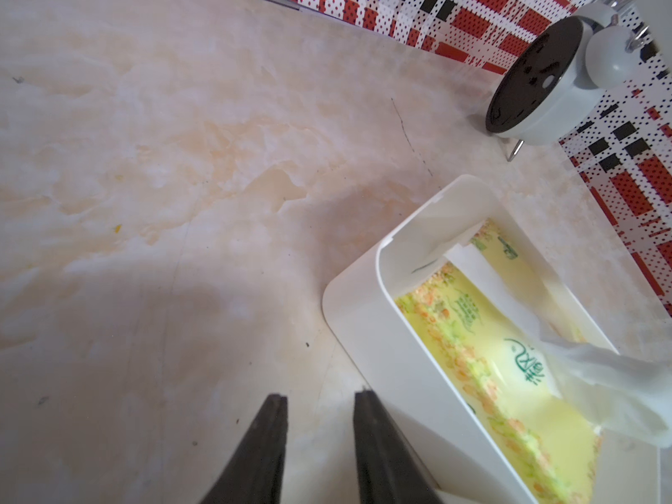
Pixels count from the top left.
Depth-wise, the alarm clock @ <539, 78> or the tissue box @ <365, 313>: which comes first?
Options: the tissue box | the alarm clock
the tissue box
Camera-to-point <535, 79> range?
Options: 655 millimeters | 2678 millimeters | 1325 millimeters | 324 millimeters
324 millimeters
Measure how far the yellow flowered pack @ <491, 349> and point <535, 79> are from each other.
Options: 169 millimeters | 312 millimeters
312 millimeters
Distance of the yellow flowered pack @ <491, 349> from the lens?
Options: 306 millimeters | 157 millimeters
157 millimeters
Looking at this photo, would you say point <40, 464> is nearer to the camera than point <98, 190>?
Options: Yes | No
Yes
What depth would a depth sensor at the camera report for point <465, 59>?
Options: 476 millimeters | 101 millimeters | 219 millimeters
476 millimeters
